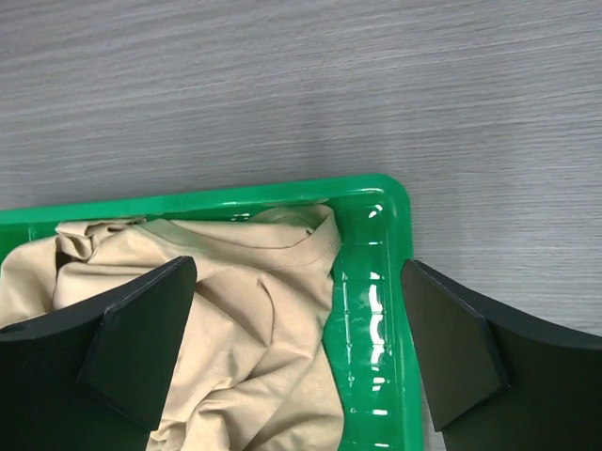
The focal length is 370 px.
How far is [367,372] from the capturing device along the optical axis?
27.7 cm

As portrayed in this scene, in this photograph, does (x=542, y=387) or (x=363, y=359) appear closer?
(x=542, y=387)

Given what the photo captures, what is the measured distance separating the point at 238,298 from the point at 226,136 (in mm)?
128

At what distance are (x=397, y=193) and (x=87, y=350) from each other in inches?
6.66

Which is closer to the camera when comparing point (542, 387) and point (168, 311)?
point (542, 387)

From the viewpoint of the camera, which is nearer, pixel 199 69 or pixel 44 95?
pixel 199 69

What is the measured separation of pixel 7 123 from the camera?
1.165ft

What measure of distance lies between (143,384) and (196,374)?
187 mm

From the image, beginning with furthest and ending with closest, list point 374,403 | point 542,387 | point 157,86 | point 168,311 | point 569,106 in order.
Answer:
point 157,86 > point 374,403 > point 569,106 > point 168,311 > point 542,387

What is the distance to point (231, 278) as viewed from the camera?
0.272 m

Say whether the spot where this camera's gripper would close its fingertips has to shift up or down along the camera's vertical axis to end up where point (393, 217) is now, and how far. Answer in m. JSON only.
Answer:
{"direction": "up", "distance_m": 0.022}

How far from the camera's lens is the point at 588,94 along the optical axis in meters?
0.228

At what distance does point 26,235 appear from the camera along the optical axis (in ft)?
1.126

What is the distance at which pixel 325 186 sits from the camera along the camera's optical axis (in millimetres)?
217

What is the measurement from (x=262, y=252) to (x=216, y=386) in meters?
0.103

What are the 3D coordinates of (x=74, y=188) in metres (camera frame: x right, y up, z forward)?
(-0.211, 0.034, 0.339)

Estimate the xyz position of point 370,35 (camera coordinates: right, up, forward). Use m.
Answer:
(0.048, 0.135, 0.260)

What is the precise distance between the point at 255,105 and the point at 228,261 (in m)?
0.123

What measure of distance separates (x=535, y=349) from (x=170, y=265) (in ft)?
0.365

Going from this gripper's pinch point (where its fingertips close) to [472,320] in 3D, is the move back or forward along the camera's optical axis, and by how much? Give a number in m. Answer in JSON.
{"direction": "back", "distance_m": 0.061}

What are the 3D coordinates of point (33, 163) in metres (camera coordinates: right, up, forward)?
(-0.258, 0.060, 0.350)

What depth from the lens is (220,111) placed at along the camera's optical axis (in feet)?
0.968

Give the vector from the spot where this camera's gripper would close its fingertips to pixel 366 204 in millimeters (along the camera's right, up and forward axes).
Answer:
(49, 33, 120)

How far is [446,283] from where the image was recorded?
11.5 cm

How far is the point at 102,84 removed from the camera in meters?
0.323

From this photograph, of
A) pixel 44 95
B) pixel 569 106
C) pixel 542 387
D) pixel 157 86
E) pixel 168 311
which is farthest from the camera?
pixel 44 95

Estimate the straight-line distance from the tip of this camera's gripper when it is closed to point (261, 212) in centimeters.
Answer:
12.8
